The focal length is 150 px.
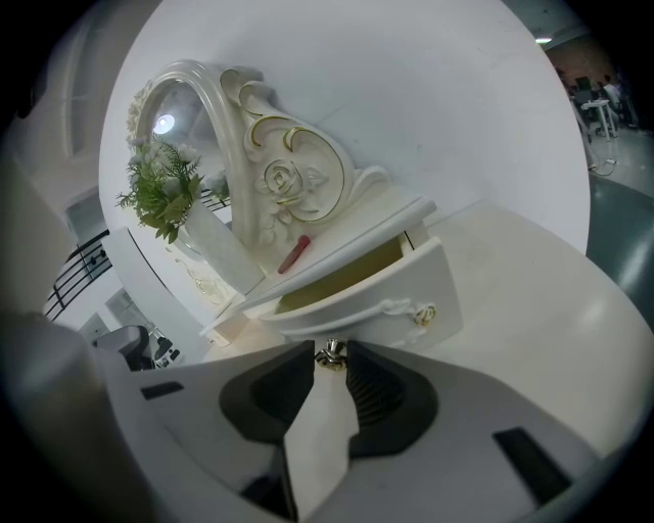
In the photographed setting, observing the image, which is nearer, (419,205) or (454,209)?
(419,205)

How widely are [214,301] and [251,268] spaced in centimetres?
40.3

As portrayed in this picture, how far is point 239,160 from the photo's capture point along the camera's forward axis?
199 mm

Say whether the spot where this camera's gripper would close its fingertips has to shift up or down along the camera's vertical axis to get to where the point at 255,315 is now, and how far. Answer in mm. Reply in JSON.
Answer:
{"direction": "down", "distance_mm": 107}

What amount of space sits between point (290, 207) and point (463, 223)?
261 millimetres

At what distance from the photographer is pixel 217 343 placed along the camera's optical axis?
1.392 feet

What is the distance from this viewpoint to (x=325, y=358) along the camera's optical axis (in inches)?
4.11

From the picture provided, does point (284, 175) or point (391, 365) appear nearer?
point (391, 365)

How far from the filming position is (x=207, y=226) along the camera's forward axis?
222 mm

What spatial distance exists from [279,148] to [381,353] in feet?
0.885

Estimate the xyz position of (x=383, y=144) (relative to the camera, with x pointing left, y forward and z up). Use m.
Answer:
(-0.075, 0.173, 0.165)

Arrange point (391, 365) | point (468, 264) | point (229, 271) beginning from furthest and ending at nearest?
point (229, 271), point (468, 264), point (391, 365)

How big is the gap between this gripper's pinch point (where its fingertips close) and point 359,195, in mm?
181

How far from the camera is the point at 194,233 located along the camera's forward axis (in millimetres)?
216

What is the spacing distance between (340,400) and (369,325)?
9.4 centimetres

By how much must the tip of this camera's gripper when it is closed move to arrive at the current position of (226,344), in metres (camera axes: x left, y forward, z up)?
(0.323, 0.303, -0.206)

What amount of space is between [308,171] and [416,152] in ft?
0.495

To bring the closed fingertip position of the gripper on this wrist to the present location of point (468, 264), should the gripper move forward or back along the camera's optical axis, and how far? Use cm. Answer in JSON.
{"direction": "forward", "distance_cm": 3.1}

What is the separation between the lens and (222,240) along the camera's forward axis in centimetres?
23.3

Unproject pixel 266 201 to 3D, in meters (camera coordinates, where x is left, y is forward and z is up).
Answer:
(0.107, 0.242, 0.108)

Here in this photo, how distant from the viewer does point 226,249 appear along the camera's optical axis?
0.770ft

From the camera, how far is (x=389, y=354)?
0.078 meters

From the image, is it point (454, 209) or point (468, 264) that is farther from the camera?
point (454, 209)

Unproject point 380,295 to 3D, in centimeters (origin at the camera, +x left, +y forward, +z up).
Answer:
(-3.3, 9.5, -2.0)

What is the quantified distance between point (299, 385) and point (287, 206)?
23.0 centimetres

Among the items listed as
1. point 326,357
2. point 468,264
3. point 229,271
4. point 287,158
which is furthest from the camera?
point 229,271

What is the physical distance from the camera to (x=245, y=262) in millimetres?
254
